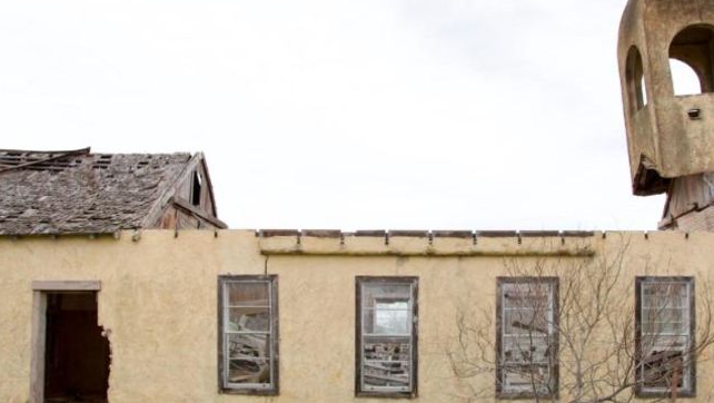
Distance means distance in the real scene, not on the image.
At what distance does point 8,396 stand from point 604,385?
9505mm

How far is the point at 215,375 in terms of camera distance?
13007mm

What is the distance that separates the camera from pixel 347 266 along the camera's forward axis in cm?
1307

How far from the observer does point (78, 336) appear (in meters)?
19.0

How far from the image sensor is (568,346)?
41.0ft

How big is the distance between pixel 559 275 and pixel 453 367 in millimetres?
2151

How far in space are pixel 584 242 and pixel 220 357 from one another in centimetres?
590

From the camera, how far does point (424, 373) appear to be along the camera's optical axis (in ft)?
41.6

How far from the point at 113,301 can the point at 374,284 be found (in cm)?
419

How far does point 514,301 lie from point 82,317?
1060cm

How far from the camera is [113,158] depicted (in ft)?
57.0

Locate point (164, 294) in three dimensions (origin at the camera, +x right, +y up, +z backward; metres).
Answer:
(-3.07, -1.48, -13.28)

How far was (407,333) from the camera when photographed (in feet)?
42.2

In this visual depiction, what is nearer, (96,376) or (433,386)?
(433,386)

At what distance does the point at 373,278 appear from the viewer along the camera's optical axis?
13.0 m

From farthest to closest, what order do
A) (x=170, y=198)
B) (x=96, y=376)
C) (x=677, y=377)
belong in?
(x=96, y=376) > (x=170, y=198) > (x=677, y=377)

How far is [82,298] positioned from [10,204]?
4.08 metres

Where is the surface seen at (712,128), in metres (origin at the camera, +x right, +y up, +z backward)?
(6.61, 1.35, -15.51)

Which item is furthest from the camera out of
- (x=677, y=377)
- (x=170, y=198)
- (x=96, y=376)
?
(x=96, y=376)

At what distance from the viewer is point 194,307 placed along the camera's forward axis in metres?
13.2

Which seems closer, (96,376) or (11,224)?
(11,224)

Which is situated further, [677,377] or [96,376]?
[96,376]

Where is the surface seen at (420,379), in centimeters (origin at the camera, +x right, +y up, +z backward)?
(98, -271, -1266)
